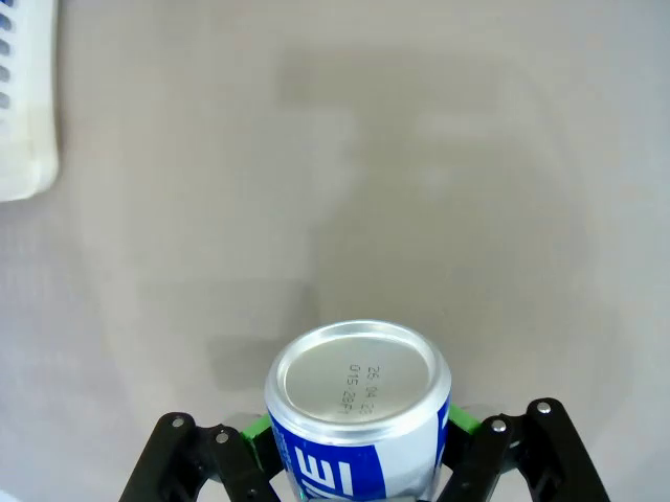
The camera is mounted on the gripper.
lens-to-basket at (x=26, y=105) distance (centimeters): 11.9
the can at (x=356, y=413) range from camera (centimeters): 8.8
pixel (x=386, y=297) observed depth (centimeters): 15.7
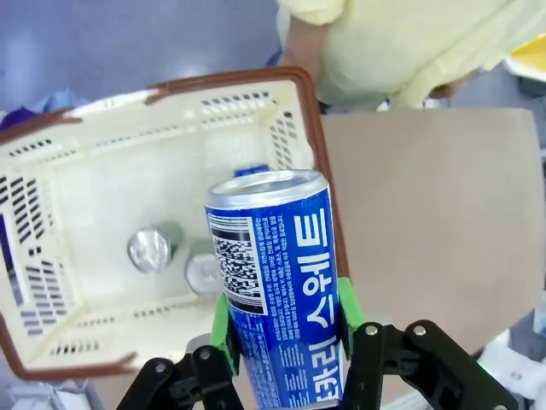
lens-to-Shopping basket at (x=300, y=120) distance (centimeters): 29.8
the blue-and-white can at (x=281, y=291) range from camera (centimeters): 11.2
pixel (x=155, y=270) observed depth (centimeters): 32.2
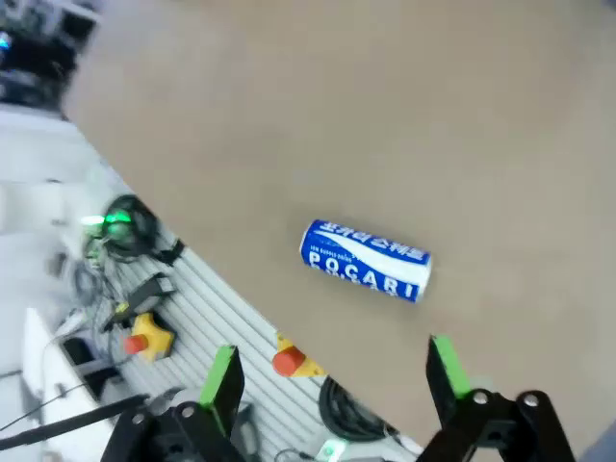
lens-to-can at (x=366, y=261) distance (centimeters): 34.1
the red button at (x=288, y=362) range from camera (centimeters): 46.7
pixel (x=322, y=129) observed depth (centimeters): 40.8
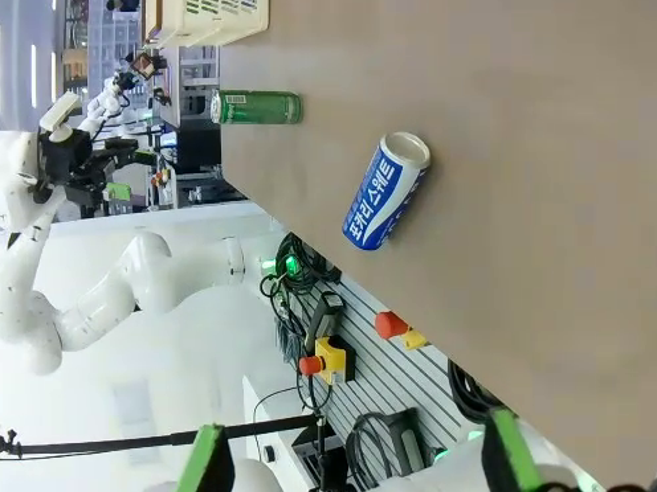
lens-to-pixel (x=315, y=244) distance (centimeters): 74.8
pixel (x=123, y=278) range from camera (centimeters): 99.0
pixel (x=68, y=393) observed depth (centimeters): 207.5
